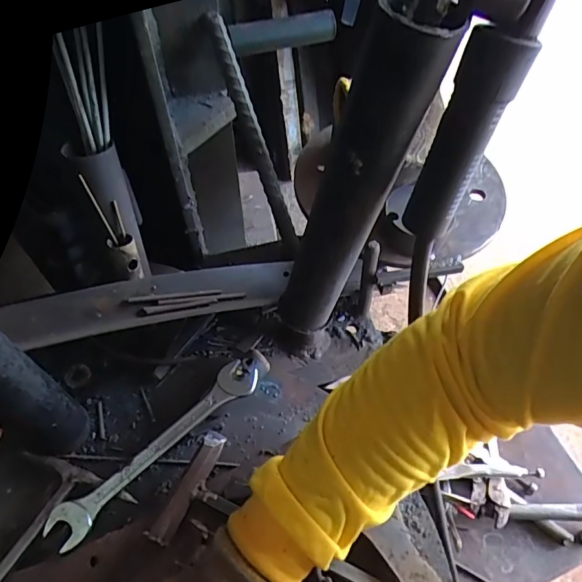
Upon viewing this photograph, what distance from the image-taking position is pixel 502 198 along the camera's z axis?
0.534m

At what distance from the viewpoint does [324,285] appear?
0.411 m

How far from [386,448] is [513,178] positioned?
328 millimetres

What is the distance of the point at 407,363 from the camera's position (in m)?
0.303

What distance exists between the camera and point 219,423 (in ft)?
1.502

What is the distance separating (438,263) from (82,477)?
0.393m

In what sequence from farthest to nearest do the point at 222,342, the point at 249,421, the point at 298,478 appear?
1. the point at 222,342
2. the point at 249,421
3. the point at 298,478

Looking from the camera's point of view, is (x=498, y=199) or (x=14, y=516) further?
(x=498, y=199)

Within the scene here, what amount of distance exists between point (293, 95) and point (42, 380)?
1.356 m

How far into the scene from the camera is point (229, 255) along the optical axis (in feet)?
2.028

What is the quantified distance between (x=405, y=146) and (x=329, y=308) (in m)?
0.188

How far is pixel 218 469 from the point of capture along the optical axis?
43.7 cm

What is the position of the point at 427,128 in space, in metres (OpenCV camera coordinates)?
(0.136, -0.162, 0.473)

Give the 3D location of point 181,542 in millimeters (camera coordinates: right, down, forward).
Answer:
(-89, 203, 384)

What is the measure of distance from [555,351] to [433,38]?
166 mm

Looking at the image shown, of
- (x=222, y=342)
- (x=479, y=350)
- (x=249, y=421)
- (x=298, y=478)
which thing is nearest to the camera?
(x=479, y=350)

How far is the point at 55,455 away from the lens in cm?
44.0

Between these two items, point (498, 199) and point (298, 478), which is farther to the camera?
point (498, 199)

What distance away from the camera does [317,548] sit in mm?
301

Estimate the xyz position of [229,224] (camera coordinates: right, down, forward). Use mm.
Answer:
(-97, -105, 749)

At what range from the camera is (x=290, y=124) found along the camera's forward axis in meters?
1.553

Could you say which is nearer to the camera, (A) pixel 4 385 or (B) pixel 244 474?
(A) pixel 4 385

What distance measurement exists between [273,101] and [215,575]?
4.712 feet
